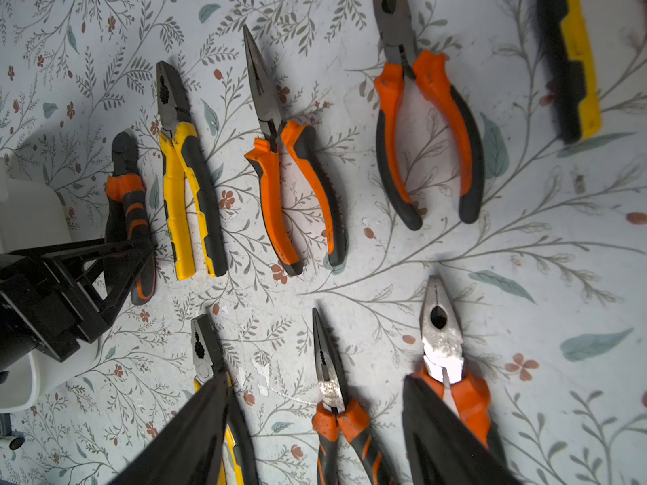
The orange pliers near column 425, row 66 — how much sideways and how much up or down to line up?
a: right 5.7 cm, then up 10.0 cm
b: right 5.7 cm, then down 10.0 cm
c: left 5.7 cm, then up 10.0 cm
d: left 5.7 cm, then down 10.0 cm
a: right 5.7 cm, then up 10.0 cm

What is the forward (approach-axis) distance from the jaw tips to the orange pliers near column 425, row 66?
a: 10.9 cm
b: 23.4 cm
a: 10.9 cm

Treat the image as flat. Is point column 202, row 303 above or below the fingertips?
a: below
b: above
b: above

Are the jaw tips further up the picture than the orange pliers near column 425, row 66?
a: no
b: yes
a: no

